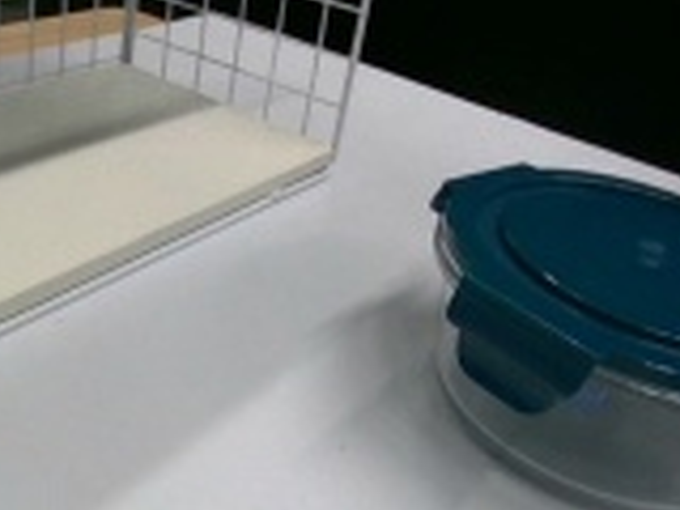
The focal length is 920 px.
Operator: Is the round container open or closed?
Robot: The round container is closed.
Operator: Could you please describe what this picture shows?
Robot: The picture shows a clear container with a dark teal-blue lid on a white surface, near a wire-grid rack with a cream-coloured base, against a dark background.
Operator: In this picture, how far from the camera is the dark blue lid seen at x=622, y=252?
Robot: 322 millimetres
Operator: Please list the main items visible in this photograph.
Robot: Lidded clear container, wire rack, white surface
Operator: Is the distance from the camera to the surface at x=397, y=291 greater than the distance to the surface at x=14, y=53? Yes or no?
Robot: no
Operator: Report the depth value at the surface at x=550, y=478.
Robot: 308 millimetres
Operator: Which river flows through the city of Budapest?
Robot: The Danube
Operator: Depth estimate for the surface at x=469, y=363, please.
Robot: 300 millimetres
